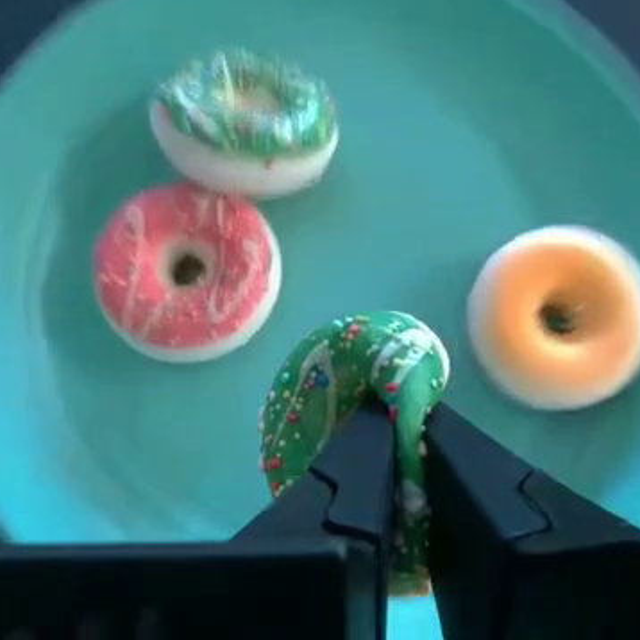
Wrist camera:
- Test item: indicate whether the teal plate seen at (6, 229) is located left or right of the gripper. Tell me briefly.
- Hmm, left.
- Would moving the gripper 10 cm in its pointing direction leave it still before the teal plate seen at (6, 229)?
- no
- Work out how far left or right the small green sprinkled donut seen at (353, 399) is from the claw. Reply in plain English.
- For the small green sprinkled donut seen at (353, 399): 1.1 cm to the left.
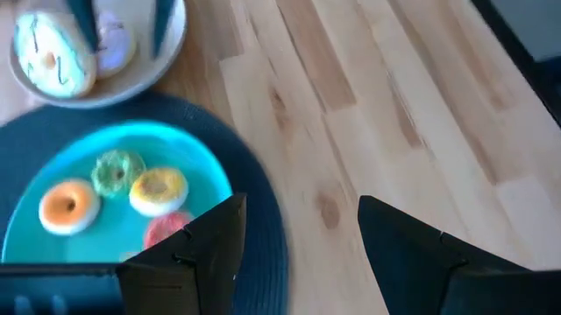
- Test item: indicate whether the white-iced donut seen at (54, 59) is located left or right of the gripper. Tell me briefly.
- Hmm, left.
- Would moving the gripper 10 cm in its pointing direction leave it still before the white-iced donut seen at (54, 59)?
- yes
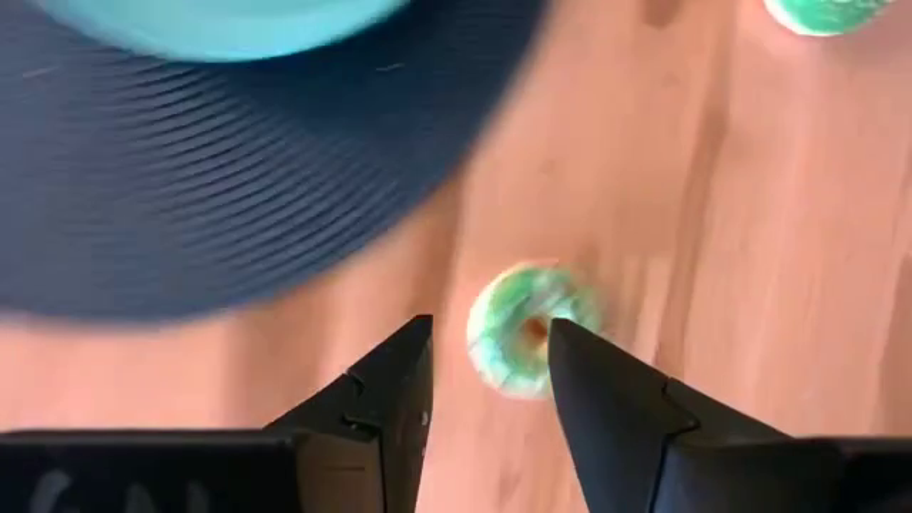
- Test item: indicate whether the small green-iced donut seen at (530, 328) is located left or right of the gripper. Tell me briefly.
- Hmm, right.
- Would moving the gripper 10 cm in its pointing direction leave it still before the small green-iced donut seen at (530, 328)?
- no
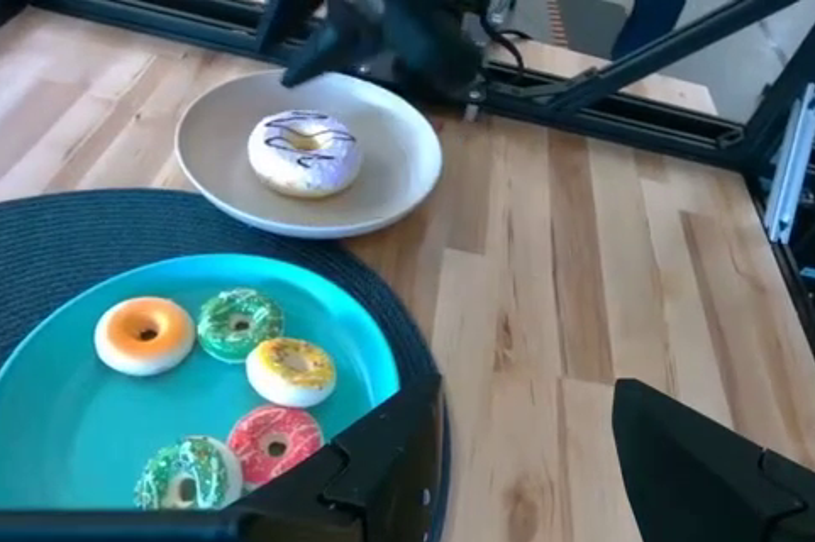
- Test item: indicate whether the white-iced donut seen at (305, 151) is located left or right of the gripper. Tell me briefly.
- Hmm, left.
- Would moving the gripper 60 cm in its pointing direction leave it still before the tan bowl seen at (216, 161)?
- no
